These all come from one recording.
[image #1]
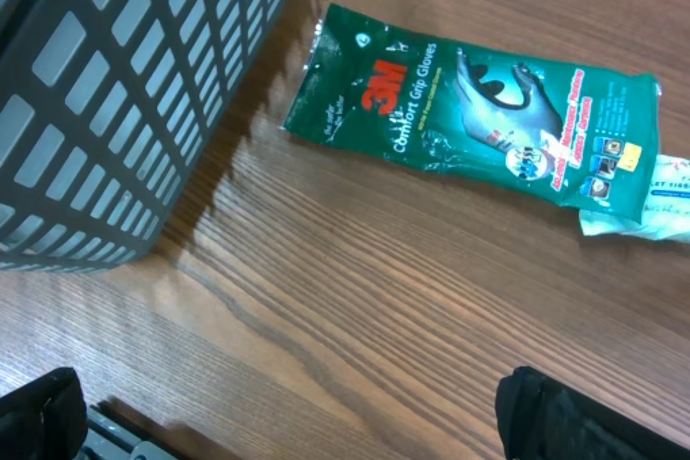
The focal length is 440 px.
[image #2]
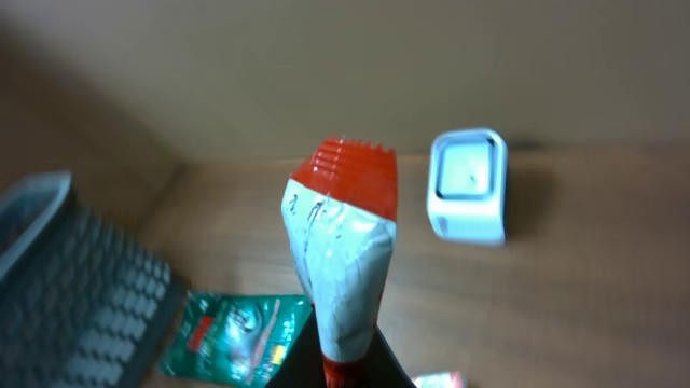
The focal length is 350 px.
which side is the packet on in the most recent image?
left
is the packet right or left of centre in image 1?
right
